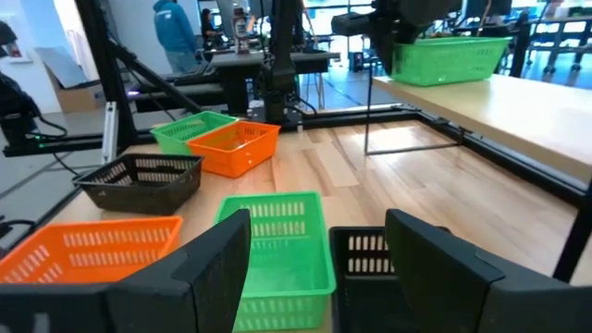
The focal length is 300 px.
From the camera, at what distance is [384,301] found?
0.897ft

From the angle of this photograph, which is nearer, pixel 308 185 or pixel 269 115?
pixel 308 185

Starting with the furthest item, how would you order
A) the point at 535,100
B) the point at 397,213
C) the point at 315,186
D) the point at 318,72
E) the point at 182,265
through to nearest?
the point at 318,72
the point at 315,186
the point at 535,100
the point at 397,213
the point at 182,265

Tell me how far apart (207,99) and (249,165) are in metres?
0.563

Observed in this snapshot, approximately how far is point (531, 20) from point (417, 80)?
3.735 metres

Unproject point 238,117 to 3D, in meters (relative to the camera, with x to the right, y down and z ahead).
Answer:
(-0.160, -0.143, 0.852)

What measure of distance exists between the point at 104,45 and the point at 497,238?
2.527 feet

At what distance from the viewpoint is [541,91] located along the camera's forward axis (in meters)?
0.373

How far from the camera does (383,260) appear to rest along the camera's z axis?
0.960ft

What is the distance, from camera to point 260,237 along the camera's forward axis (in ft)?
1.187

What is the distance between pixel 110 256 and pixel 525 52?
155.49 inches

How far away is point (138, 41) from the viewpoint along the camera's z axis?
142.81 inches

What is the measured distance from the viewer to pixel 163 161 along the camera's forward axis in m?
0.502

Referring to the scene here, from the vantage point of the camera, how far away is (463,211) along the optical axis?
0.407m

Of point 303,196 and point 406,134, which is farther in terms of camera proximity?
point 406,134

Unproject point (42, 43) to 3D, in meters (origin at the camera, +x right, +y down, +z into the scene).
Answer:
(-2.847, -1.402, 3.348)

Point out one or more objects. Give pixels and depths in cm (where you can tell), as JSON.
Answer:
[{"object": "person", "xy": [177, 27]}, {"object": "black basket", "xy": [365, 254], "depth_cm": 29.1}]

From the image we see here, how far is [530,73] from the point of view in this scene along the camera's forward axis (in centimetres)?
310.7
